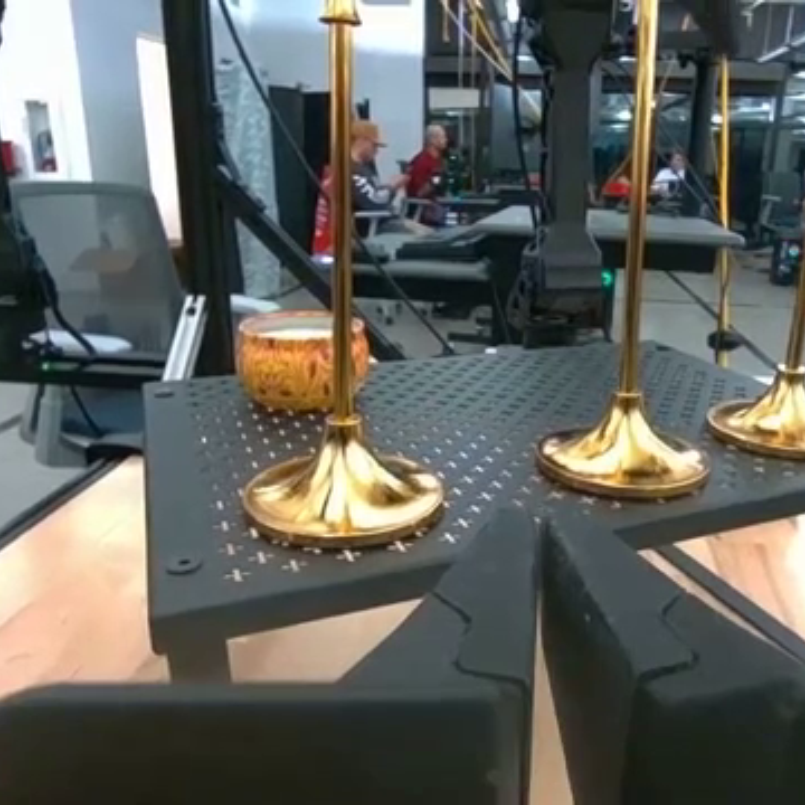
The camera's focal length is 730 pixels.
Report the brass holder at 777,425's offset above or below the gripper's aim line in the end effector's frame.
Down: 0.060 m

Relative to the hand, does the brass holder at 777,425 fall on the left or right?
Right

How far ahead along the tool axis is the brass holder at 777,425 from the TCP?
0.193 m

